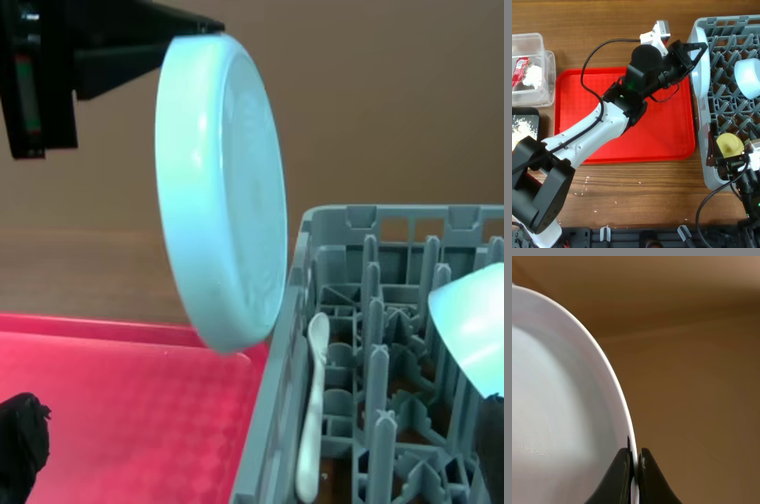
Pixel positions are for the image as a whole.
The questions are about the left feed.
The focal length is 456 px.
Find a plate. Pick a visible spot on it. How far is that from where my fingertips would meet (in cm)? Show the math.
Where the fingertips would meet: pixel (259, 417), depth ≈ 9.5 cm
Plate: pixel (223, 197), depth ≈ 19.3 cm
Ahead = object depth - fingertip depth = 19.3 - 9.5 = 9.8 cm
Right of the fingertips ≈ -1.6 cm
Down from the fingertips ≈ -5.8 cm
Total distance = √(ahead² + right² + down²) = √(9.8² + (-1.6)² + (-5.8)²) = 11.5 cm
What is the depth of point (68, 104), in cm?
19.2
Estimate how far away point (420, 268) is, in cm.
46.0
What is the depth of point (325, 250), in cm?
46.1
